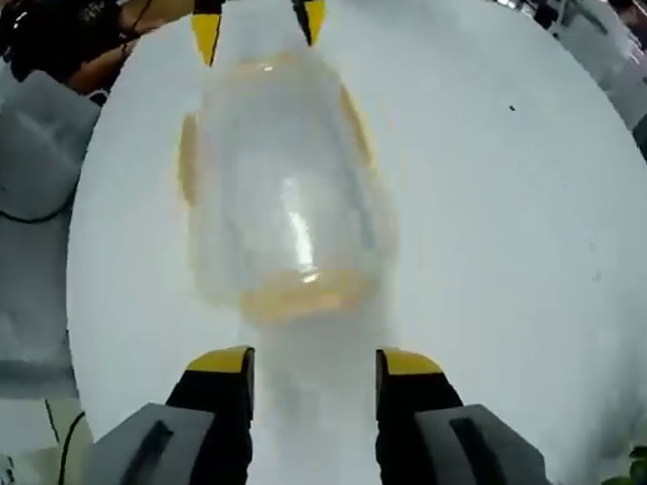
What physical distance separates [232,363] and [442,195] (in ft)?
0.667

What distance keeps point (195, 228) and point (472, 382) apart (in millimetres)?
263

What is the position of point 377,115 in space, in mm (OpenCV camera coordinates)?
(56, -127, 239)

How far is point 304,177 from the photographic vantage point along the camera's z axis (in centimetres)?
21.8

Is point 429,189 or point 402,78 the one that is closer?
point 429,189

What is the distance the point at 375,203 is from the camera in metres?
0.209

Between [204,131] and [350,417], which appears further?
[204,131]

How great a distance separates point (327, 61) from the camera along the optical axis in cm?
26.9

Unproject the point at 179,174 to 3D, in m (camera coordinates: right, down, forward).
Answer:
(-0.140, -0.066, 0.224)

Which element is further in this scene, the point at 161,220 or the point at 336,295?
the point at 161,220

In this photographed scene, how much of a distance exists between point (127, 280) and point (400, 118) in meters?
0.308

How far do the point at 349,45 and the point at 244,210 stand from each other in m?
0.270

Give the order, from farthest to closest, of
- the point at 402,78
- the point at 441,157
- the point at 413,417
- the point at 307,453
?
the point at 402,78 > the point at 441,157 > the point at 307,453 > the point at 413,417

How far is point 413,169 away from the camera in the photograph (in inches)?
8.59

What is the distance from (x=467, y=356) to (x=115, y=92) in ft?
1.953

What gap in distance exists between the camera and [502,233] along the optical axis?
0.654ft

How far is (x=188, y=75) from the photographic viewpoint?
0.277 metres

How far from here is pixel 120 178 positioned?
228 millimetres

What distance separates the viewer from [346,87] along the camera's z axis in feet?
0.826

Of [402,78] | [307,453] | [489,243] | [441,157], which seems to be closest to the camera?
[307,453]

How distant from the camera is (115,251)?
0.201 metres

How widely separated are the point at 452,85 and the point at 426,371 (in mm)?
321

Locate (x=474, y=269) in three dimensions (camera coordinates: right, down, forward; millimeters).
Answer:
(125, 23, 191)
